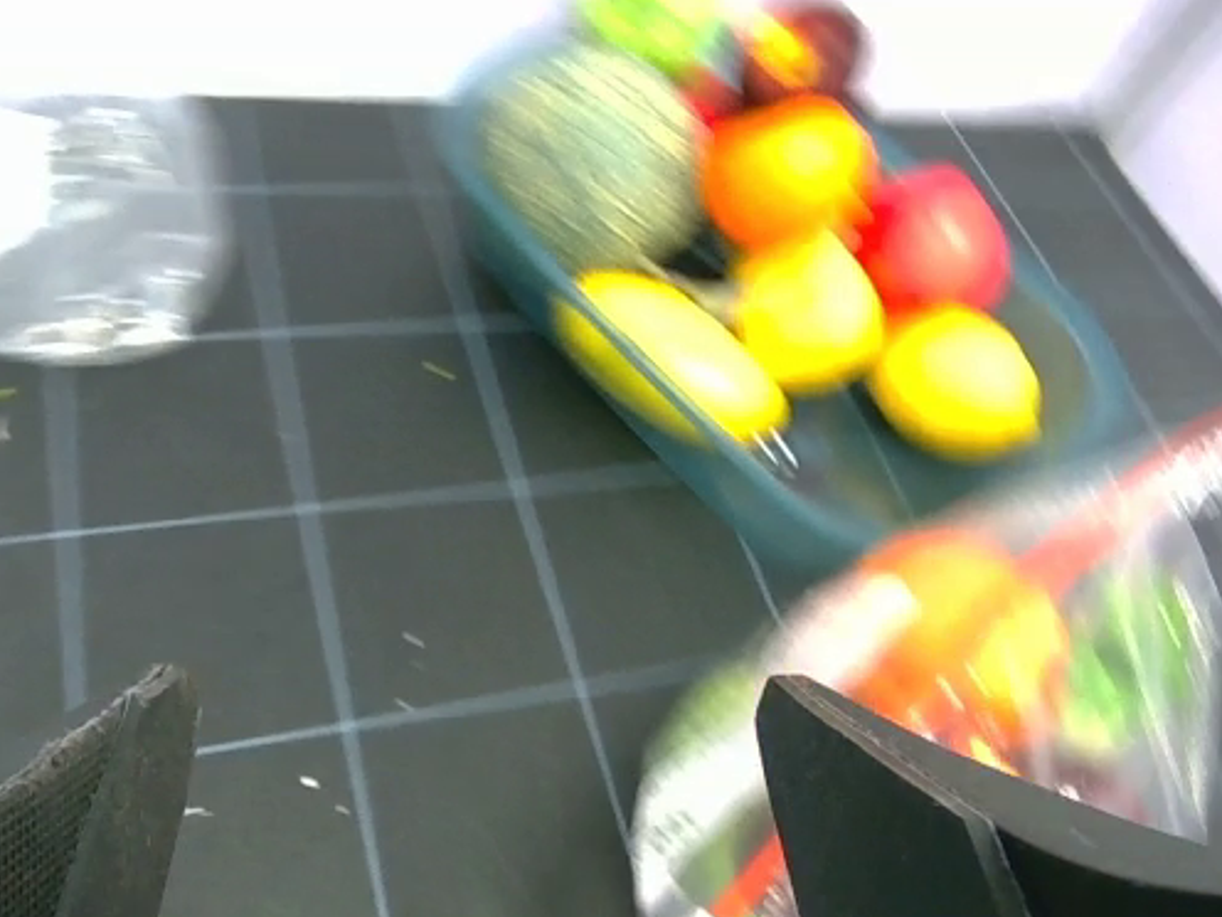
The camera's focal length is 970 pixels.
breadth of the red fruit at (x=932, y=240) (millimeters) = 73
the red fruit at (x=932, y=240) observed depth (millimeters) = 481
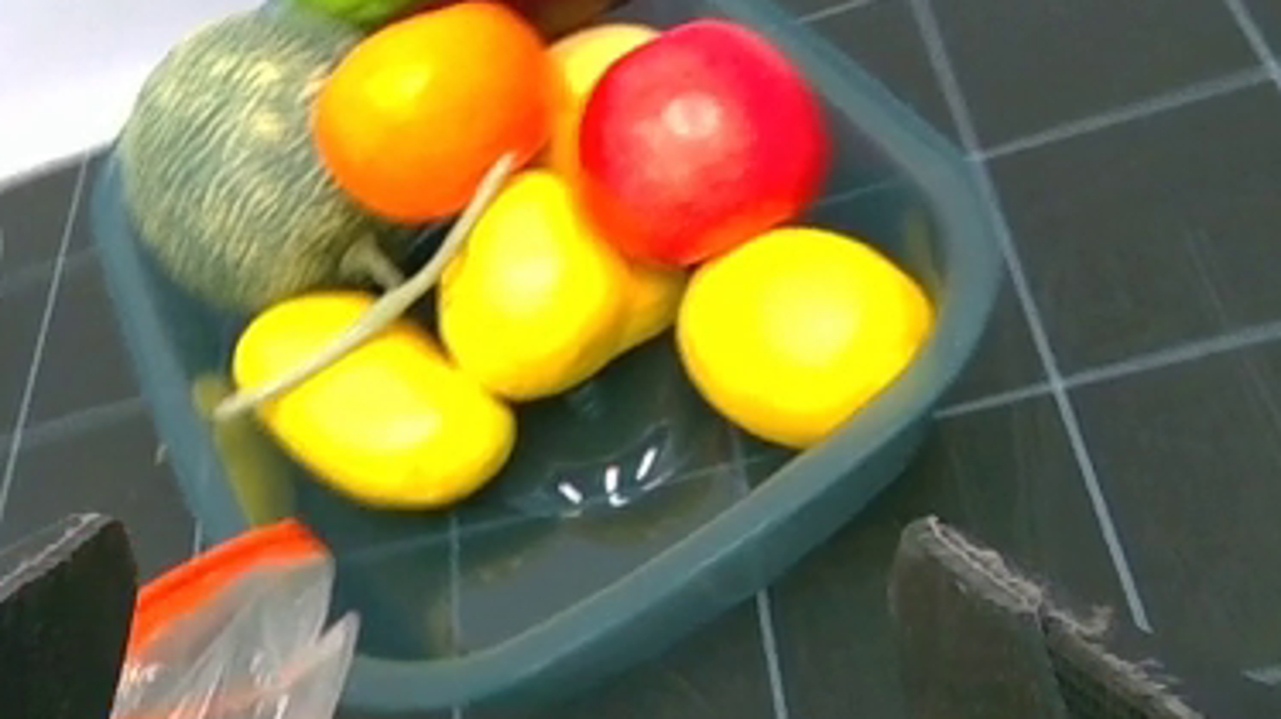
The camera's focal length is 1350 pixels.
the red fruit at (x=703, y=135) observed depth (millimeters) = 404
